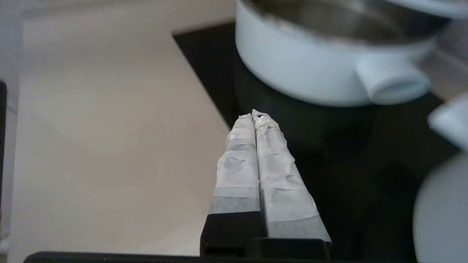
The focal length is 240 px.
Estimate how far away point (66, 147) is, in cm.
30.3
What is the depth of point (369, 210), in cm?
25.7
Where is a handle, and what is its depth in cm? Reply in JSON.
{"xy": [395, 82], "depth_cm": 27.3}
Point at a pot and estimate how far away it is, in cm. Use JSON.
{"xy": [335, 51], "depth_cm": 28.5}
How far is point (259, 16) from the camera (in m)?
0.31
